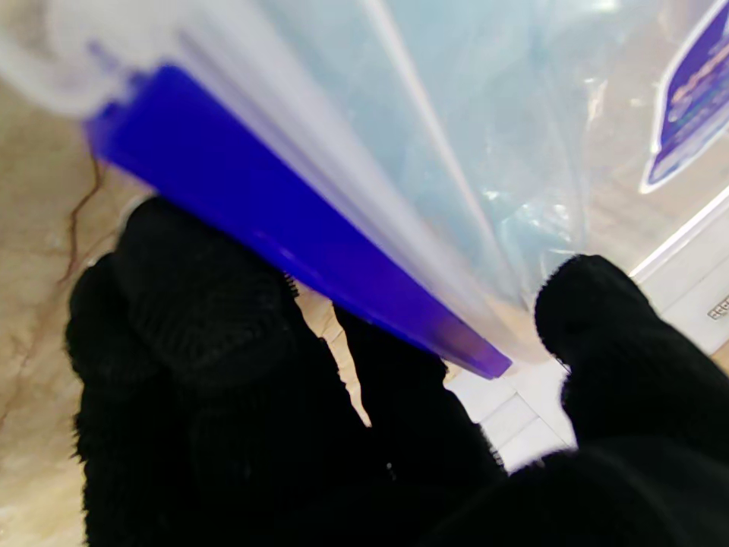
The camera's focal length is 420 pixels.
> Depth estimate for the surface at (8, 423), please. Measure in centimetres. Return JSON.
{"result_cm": 13.5}
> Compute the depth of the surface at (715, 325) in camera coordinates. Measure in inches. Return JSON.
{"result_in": 15.4}
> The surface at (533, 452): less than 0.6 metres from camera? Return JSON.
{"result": true}
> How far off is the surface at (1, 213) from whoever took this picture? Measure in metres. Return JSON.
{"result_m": 0.093}
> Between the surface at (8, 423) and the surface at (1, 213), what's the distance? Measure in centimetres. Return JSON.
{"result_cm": 8.5}
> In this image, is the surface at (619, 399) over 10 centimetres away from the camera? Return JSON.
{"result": false}
